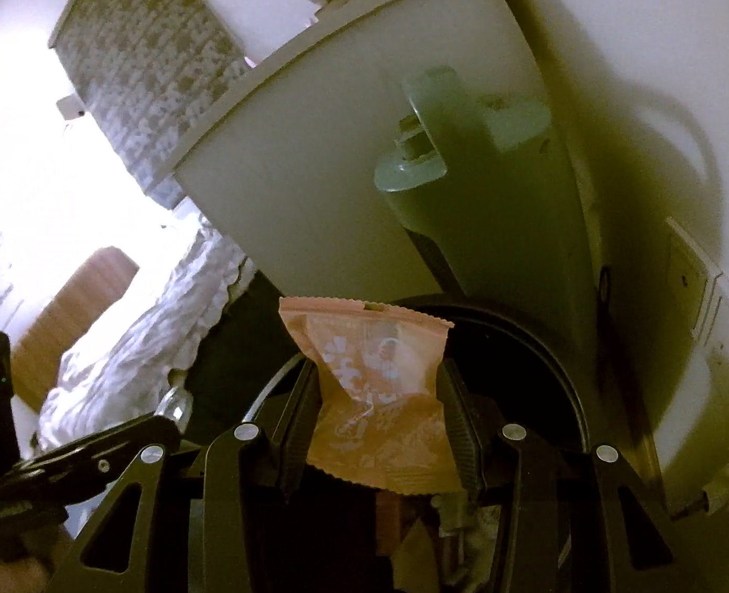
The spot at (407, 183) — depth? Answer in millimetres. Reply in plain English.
The estimated depth of the spot at (407, 183) from the camera is 243 millimetres.
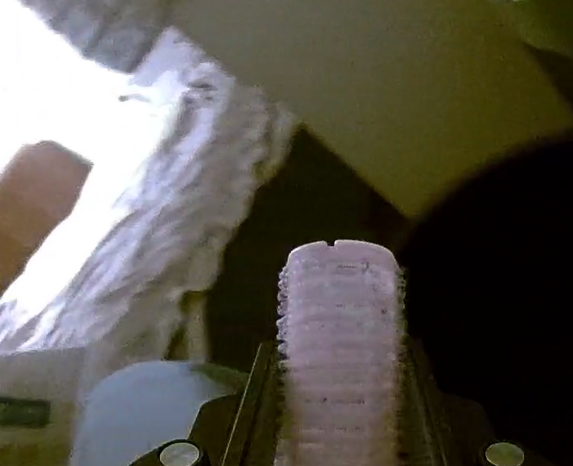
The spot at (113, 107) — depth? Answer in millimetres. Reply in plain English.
The estimated depth of the spot at (113, 107) from the camera is 2537 millimetres.
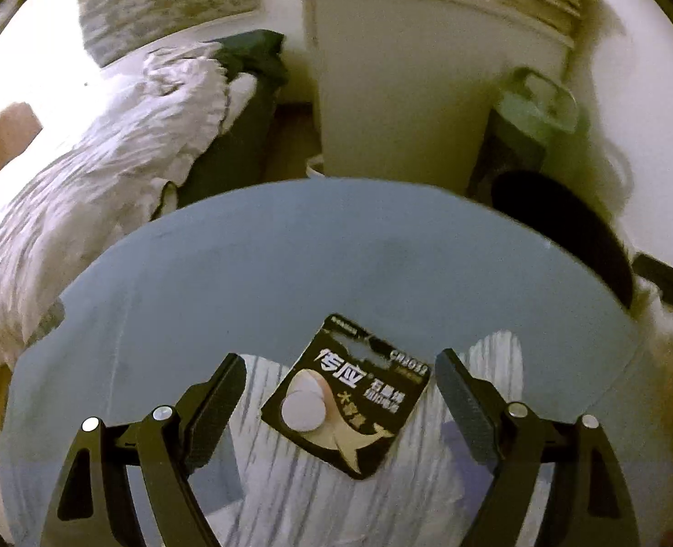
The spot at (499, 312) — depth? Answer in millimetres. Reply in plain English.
The estimated depth of the spot at (499, 312) from the camera is 142 millimetres.
